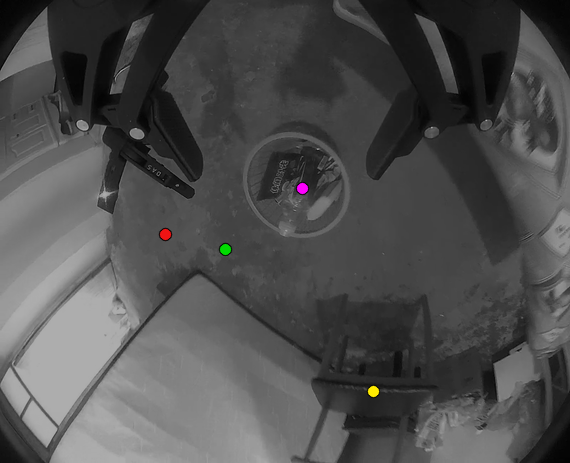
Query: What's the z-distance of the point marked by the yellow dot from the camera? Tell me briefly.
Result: Around 19.0 inches.
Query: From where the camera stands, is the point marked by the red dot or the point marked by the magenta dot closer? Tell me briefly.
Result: Closer: the point marked by the magenta dot
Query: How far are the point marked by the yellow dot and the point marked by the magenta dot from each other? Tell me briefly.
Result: About 23.8 inches apart.
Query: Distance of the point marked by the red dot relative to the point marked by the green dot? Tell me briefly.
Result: Around 17.8 inches.
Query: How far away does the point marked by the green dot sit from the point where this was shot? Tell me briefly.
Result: Roughly 38.9 inches.
